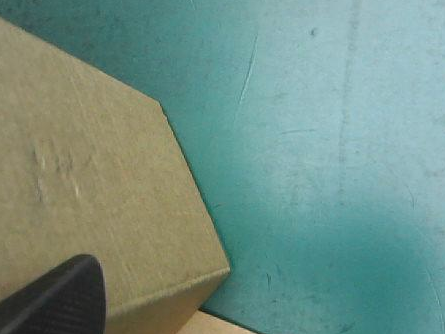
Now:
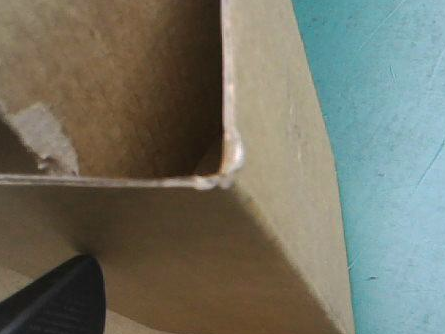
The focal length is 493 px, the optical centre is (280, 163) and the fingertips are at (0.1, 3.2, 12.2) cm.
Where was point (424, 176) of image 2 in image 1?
[241, 97]
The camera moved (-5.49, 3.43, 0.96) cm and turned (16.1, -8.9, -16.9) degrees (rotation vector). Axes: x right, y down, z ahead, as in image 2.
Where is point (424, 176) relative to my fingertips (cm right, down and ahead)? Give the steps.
Match in image 1: (241, 97)
Lens distortion: small
Corrected for the turn = (241, 97) rotated by (-16.1, 8.9, 16.9) degrees = (318, 238)
Shift in x = 318 − 424 = -106 px
Pixels from centre = 318 − 280 = 38 px
Depth = (focal length × move right − pixels from centre × move ahead) / shift = (493 × (-5.49) − 38 × 0.96) / (-106) = (-2706.57 − 36.48) / (-106) = -2743.05 / (-106) = 25.9 cm
Right of the camera = (x − centre x) × depth / focal length = (424 − 280) × 25.9 / 493 = 7.6 cm
Down from the camera = (y − centre y) × depth / focal length = (176 − 163) × 25.9 / 493 = 0.7 cm
From the fingertips = (right, down, depth) − fingertips = (7.6, 0.7, 25.9) − (0.1, 3.2, 12.2) = (7.5, -2.5, 13.7) cm
Between the fingers? no
